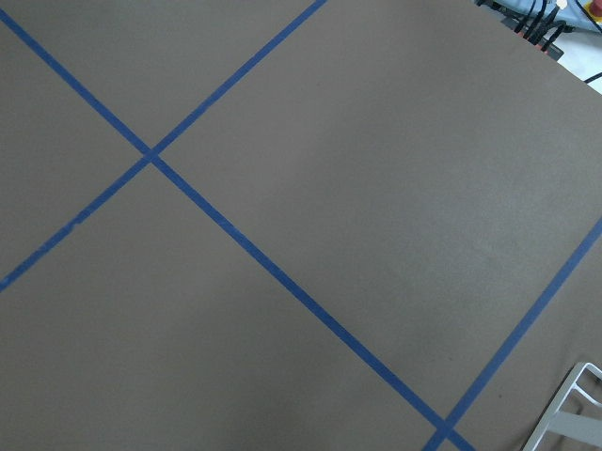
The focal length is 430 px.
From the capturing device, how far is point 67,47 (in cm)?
49.2

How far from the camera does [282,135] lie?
1.537 ft

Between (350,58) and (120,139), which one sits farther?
(350,58)

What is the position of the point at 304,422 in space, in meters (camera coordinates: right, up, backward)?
(0.002, -0.179, -0.391)

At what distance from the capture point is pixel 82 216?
0.438 m

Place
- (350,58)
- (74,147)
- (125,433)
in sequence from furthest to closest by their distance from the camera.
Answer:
(350,58), (74,147), (125,433)

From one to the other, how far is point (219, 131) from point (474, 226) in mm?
286

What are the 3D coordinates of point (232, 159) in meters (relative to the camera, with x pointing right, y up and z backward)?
(-0.073, 0.069, -0.460)

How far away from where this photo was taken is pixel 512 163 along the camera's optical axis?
0.466 m

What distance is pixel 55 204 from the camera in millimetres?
441

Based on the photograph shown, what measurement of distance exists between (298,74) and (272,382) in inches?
12.92

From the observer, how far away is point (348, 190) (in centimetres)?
45.3

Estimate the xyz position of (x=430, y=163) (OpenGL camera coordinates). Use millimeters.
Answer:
(137, 65, -464)

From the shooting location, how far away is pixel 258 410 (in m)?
0.393

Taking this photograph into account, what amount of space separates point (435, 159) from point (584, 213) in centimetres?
16.4

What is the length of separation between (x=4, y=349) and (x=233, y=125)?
1.015 ft

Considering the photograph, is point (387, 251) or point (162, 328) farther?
point (387, 251)

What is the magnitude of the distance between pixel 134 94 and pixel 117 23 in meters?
0.097

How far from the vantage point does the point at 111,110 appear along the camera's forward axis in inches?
18.57

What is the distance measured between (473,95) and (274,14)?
0.815ft

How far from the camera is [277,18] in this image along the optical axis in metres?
0.510

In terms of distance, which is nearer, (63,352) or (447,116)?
(63,352)

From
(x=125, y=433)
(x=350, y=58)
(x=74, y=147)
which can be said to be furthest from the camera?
(x=350, y=58)
